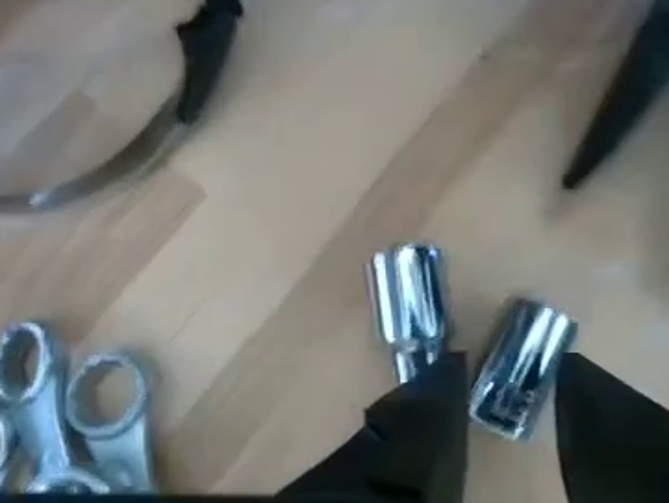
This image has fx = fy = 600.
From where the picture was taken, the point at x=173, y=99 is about 14.2 cm away.
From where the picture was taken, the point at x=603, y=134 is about 11.4 cm away.
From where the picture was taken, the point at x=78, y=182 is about 14.4 cm away.
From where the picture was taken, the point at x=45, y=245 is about 14.4 cm away.
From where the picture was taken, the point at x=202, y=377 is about 13.2 cm away.
